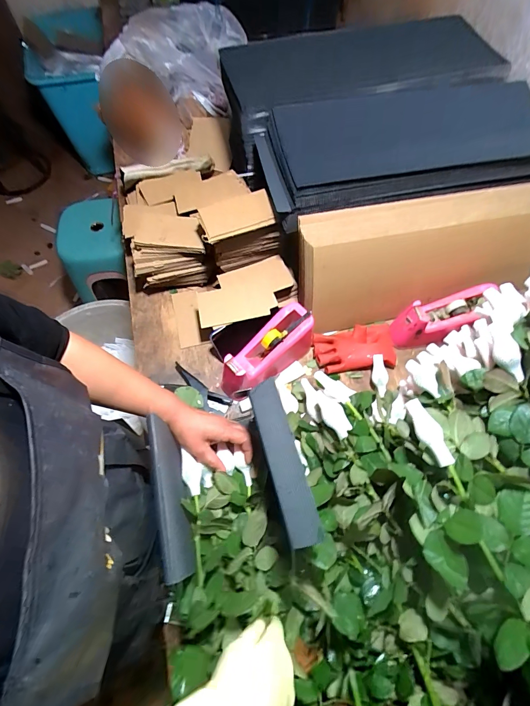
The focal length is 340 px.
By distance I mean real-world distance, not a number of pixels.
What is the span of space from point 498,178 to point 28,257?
2230 mm

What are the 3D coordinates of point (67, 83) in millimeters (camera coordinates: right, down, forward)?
(-1136, -1553, 1976)

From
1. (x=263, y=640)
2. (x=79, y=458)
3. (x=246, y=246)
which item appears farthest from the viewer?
(x=246, y=246)

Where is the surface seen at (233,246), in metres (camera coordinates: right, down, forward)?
(-0.063, -0.210, 0.679)

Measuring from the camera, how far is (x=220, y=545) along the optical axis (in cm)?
54.4

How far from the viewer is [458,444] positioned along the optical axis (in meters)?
0.448

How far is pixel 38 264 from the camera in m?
1.954

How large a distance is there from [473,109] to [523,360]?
2.091ft

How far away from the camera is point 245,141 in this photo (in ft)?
2.445

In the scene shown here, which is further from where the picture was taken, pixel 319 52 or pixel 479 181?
pixel 319 52

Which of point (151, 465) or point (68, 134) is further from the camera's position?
point (68, 134)

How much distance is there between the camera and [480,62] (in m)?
0.747

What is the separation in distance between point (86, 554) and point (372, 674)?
1.457 ft

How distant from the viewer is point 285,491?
0.436 metres

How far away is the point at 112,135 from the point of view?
1149 mm

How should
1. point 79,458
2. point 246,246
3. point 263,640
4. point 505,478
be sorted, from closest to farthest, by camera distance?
point 79,458
point 505,478
point 263,640
point 246,246

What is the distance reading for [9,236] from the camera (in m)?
2.024

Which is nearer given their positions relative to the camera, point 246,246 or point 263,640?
point 263,640

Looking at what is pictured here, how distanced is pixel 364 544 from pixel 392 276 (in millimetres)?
472

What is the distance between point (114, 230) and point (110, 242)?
4.8cm

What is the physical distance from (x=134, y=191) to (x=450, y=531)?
967 mm

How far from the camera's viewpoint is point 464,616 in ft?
1.401

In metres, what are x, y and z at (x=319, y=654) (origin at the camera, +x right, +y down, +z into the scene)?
(0.081, 0.445, 0.507)
